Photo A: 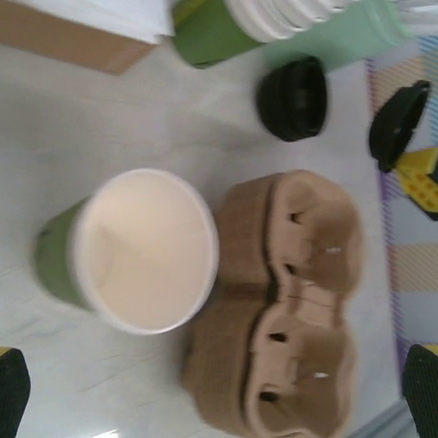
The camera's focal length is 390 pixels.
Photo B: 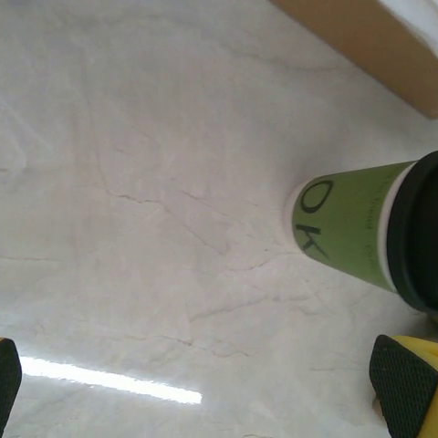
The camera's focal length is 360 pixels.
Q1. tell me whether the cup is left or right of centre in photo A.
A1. left

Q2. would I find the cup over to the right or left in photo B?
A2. right

